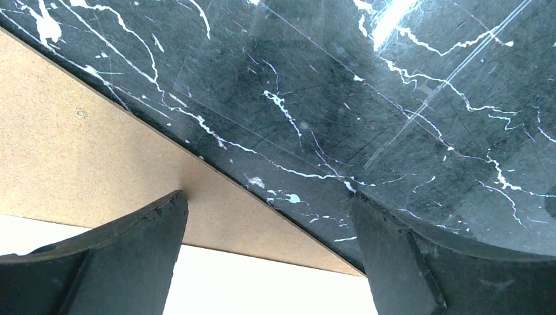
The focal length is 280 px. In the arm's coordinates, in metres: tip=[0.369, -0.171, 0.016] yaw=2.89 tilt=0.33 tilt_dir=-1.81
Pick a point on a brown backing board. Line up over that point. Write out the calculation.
Brown backing board: pixel (89, 167)
Going straight down, the gripper lands at: (268, 192)
Error right in the image ~ -0.092 m
Error up in the image ~ 0.015 m
Image right, in the arm's axes = (cos(yaw), sin(yaw)) = (cos(2.89), sin(2.89)) = (-0.969, 0.249)
Image up, in the arm's axes = (-sin(yaw), cos(yaw)) = (-0.249, -0.969)
Move = error right * image right + error up * image up = -0.092 * (-0.969, 0.249) + 0.015 * (-0.249, -0.969) = (0.085, -0.037) m
New position = tip + move = (0.369, -0.171) + (0.085, -0.037) = (0.454, -0.208) m
Length of the move = sqrt(0.085**2 + (-0.037)**2) = 0.093 m
Lined up before the move (within 0.02 m)? 0.093 >= 0.02, so no
